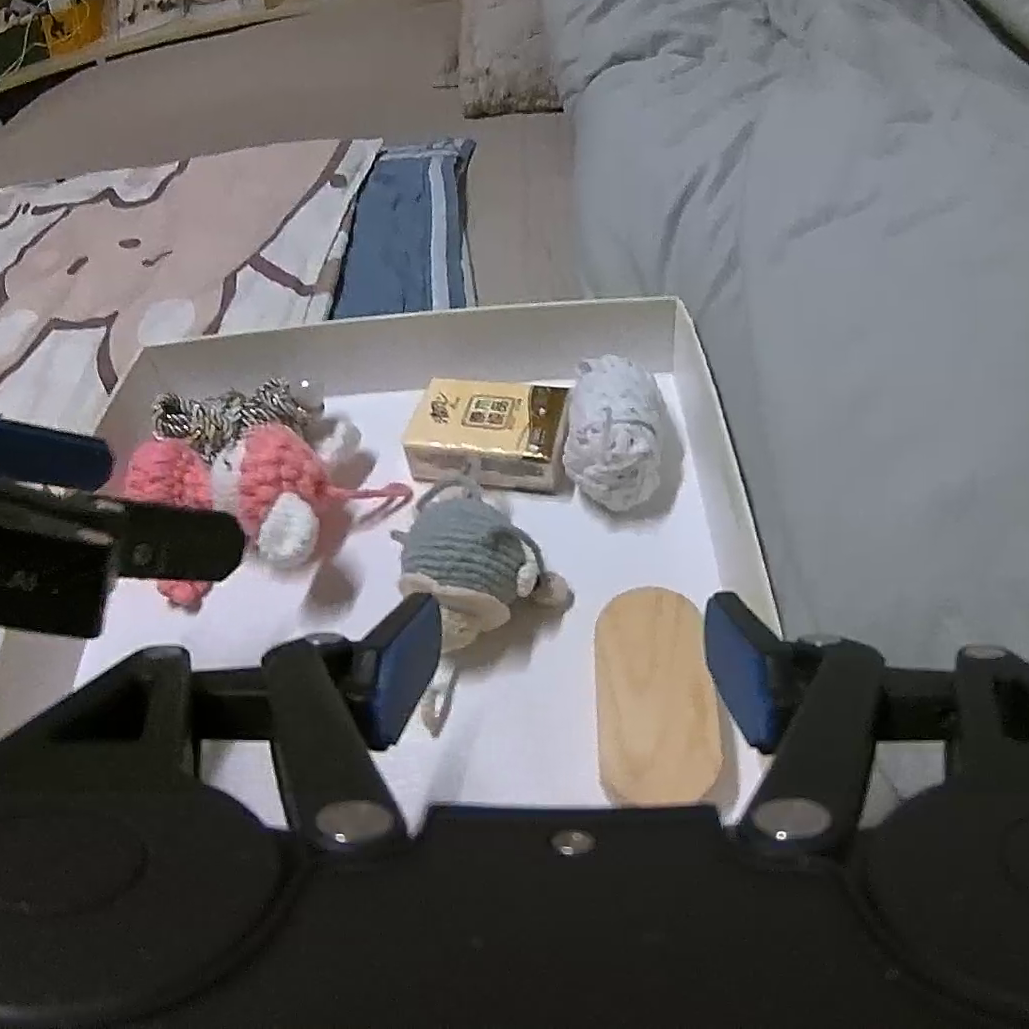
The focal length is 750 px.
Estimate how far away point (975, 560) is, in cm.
19.7
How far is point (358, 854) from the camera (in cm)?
5.1
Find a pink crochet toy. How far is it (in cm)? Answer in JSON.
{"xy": [271, 480], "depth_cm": 30.5}
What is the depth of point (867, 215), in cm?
32.0
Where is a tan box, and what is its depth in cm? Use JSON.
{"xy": [499, 430], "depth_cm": 35.2}
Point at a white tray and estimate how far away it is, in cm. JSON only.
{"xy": [521, 728], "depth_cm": 27.3}
